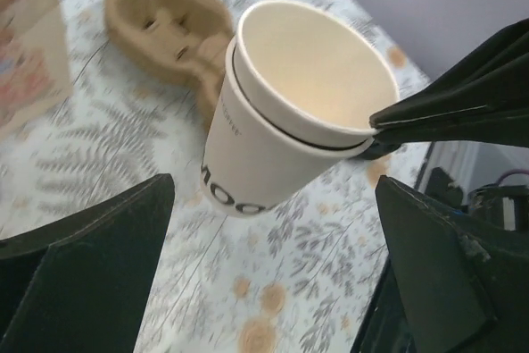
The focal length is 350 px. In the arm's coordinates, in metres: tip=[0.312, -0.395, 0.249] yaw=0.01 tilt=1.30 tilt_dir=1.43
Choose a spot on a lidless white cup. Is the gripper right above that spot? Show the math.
Lidless white cup: at (309, 73)
Where the gripper would land: (163, 238)
Offset right in the image ≈ 0.034 m
Offset up in the image ≈ 0.078 m
Image right, in the arm's axes = (cos(yaw), sin(yaw)) = (cos(0.01), sin(0.01)) = (1.000, 0.010)
Image up, in the arm's axes = (-sin(yaw), cos(yaw)) = (-0.010, 1.000)
Move = offset right × image right + offset up × image up = 0.034 × (1.000, 0.010) + 0.078 × (-0.010, 1.000) = (0.033, 0.078) m
Target = tip + move = (0.312, -0.395) + (0.033, 0.078) = (0.345, -0.317) m
Length of the move = √(0.033² + 0.078²) = 0.085 m
Lined up (within 0.02 m)? 0.085 ≥ 0.02, so no
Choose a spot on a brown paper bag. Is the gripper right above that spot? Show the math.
Brown paper bag: at (34, 69)
Where the gripper would land: (163, 238)
Offset right in the image ≈ -0.121 m
Offset up in the image ≈ 0.101 m
Image right, in the arm's axes = (cos(yaw), sin(yaw)) = (cos(0.01), sin(0.01)) = (1.000, 0.010)
Image up, in the arm's axes = (-sin(yaw), cos(yaw)) = (-0.010, 1.000)
Move = offset right × image right + offset up × image up = -0.121 × (1.000, 0.010) + 0.101 × (-0.010, 1.000) = (-0.122, 0.100) m
Target = tip + move = (0.312, -0.395) + (-0.122, 0.100) = (0.190, -0.295) m
Length of the move = √((-0.122)² + 0.100²) = 0.158 m
Lined up (within 0.02 m)? 0.158 ≥ 0.02, so no
